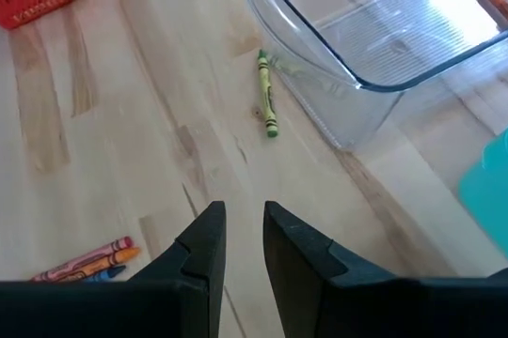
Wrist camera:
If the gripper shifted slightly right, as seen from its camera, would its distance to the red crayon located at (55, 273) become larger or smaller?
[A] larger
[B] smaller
A

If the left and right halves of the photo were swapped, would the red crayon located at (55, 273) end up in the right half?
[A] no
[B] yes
B

